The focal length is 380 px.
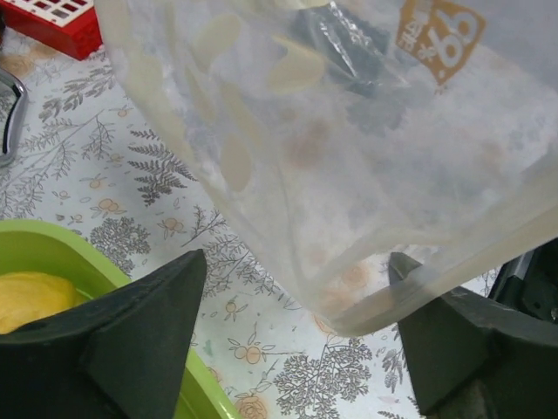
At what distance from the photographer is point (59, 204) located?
335mm

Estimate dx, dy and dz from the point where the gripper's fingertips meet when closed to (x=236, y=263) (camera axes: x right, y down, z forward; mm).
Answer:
(-43, 26, 180)

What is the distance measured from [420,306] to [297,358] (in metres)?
0.21

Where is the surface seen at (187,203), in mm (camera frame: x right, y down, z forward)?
(-85, -5, 352)

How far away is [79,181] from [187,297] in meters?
0.27

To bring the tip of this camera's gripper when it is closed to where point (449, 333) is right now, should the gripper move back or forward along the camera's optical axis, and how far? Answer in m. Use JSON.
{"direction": "back", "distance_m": 0.062}

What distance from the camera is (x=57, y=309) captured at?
0.770ft

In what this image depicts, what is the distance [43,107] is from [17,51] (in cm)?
9.0

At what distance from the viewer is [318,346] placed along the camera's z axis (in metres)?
0.30

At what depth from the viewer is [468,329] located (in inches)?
3.01

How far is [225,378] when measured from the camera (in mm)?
282

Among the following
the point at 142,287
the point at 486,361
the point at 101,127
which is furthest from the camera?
the point at 101,127

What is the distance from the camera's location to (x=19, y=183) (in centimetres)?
34.0

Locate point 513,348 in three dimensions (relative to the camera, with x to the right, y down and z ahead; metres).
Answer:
(0.040, 0.024, 0.061)

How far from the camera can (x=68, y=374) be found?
65mm

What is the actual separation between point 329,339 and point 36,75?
39.7 cm

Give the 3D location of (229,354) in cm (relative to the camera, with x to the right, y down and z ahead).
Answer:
(-3.8, 11.3, 29.1)

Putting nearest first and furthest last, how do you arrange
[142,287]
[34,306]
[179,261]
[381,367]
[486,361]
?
1. [486,361]
2. [142,287]
3. [179,261]
4. [34,306]
5. [381,367]

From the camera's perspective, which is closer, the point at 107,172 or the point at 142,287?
the point at 142,287

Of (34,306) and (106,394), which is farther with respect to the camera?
(34,306)

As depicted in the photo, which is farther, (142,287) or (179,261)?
(179,261)

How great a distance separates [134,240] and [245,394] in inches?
6.17

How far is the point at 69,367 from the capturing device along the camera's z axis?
65mm

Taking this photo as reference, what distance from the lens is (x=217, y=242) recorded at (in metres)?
0.34

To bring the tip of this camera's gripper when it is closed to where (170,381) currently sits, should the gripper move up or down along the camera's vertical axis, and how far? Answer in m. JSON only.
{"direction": "down", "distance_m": 0.031}

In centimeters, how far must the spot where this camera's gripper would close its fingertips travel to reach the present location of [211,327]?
17.8

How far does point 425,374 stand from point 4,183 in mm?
372
